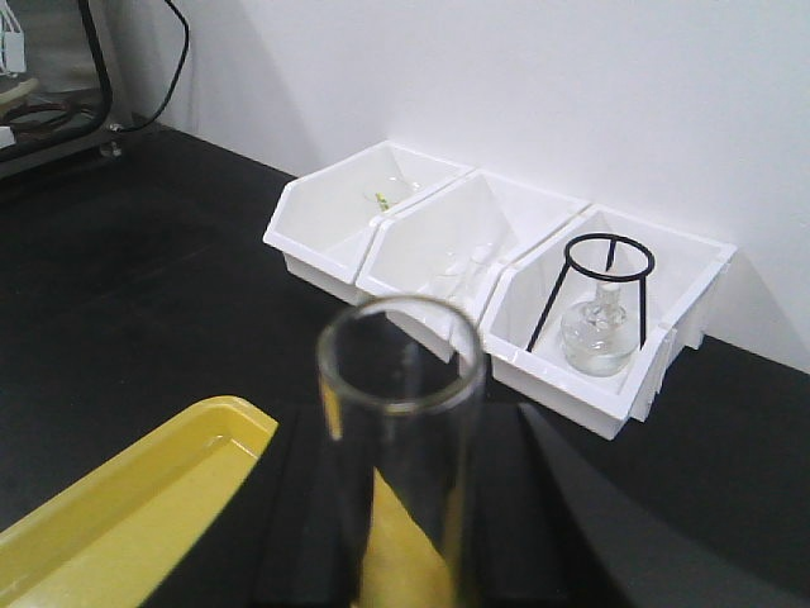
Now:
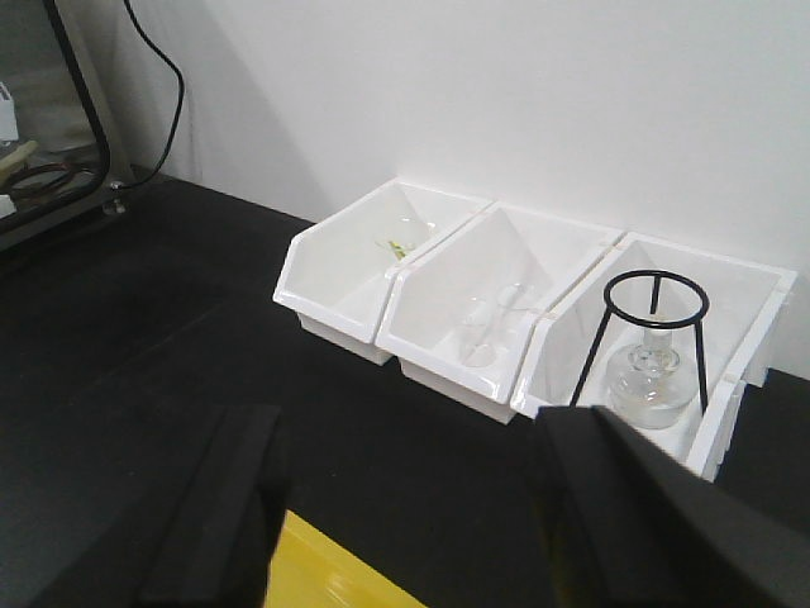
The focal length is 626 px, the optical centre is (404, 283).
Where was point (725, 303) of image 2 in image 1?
[670, 268]
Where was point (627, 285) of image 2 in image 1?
[586, 246]
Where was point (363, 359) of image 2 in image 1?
[342, 301]
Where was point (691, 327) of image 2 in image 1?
[637, 282]
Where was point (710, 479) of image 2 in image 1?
[640, 417]
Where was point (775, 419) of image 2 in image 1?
[705, 376]
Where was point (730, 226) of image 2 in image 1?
[682, 202]
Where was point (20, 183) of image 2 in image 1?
[19, 118]
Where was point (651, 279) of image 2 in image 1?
[607, 242]
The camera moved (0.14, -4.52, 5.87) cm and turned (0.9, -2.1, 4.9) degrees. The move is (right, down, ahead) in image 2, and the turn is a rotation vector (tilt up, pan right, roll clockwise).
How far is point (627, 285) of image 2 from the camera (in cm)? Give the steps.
Same point in image 1: (586, 246)
Lens distortion: small
With the camera's turn undone = (586, 246) rotated by (-0.9, 2.1, -4.9) degrees = (607, 239)
Shift in y = 239 - 285 = -46 px
Pixels from centre = 239 - 283 = -44 px
Depth = (focal length * move down - pixels from centre * move ahead) / shift = (626 * (-4.52) - (-44) * 5.87) / (-46) = (-2829.52 - (-258.28)) / (-46) = -2571.24 / (-46) = 55.9 cm
